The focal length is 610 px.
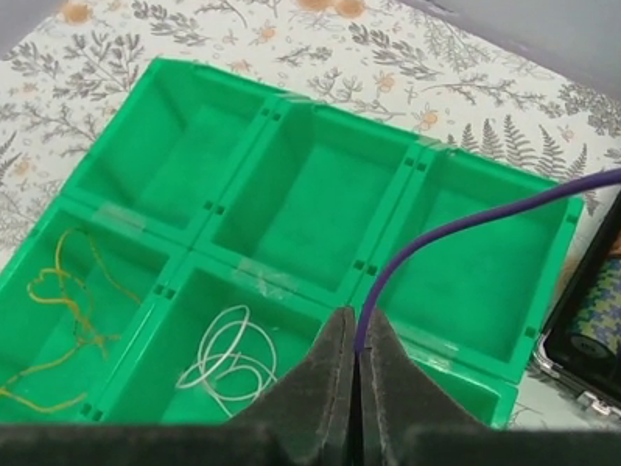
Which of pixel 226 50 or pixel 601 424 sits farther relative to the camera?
pixel 226 50

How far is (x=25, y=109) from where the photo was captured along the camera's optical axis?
24.79 inches

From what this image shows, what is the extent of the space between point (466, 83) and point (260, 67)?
20.1 cm

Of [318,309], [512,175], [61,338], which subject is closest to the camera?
[318,309]

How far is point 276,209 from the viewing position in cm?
52.4

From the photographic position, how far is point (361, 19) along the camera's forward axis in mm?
620

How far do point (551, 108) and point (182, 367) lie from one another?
0.389 m

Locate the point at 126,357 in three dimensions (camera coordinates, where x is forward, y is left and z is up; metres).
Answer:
(0.411, 0.120, -0.082)

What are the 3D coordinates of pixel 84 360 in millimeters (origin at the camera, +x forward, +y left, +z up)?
(499, 178, -101)

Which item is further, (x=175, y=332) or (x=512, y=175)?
(x=512, y=175)

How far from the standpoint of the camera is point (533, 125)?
537 mm

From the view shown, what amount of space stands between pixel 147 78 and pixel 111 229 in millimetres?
140

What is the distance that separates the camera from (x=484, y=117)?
549mm

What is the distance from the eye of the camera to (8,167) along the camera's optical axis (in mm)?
600

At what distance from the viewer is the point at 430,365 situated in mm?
379

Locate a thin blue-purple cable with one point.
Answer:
(489, 214)

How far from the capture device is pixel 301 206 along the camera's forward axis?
1.741 ft

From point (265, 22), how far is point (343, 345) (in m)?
0.575
